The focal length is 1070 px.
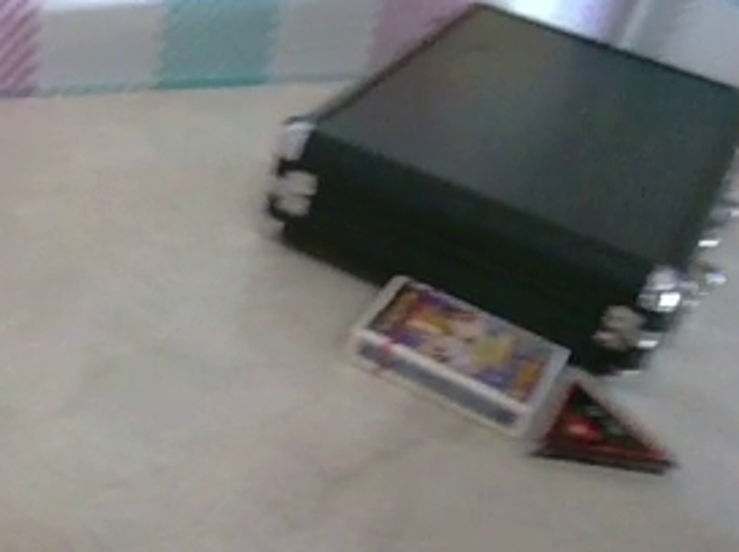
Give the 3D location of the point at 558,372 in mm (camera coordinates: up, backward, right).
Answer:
(-47, -531, 90)

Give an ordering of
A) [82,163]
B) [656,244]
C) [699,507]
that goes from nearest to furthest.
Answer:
[699,507] < [656,244] < [82,163]

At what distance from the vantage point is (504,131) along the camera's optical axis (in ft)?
1.962

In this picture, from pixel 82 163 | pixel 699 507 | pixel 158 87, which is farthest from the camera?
pixel 158 87

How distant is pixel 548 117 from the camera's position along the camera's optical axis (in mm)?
628

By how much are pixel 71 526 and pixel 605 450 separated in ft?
0.789

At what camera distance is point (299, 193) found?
550mm

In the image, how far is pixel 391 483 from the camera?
44.3 centimetres

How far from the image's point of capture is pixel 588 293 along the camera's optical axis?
514 mm

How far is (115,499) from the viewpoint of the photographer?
0.392 meters

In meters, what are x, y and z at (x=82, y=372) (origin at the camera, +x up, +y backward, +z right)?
(-0.041, -0.447, -0.124)

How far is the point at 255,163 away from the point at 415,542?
0.976ft

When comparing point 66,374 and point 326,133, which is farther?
point 326,133

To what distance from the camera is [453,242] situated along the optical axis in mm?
529

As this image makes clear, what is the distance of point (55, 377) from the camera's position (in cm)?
43.9

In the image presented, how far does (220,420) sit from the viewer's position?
0.446 m

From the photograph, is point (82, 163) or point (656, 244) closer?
point (656, 244)

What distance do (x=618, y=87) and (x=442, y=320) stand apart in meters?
0.248

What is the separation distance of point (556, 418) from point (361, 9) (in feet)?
1.345

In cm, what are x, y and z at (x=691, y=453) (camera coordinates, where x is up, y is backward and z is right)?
(-8.4, -51.7, 14.8)

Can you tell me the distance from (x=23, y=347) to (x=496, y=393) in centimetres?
21.1

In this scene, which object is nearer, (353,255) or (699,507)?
(699,507)

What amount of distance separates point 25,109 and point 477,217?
0.950 ft
